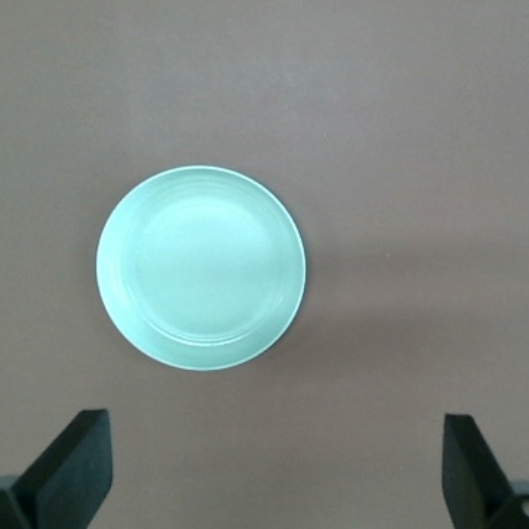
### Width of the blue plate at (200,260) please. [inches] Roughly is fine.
It measures about 8 inches.

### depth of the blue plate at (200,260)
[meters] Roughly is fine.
Depth: 0.56 meters.

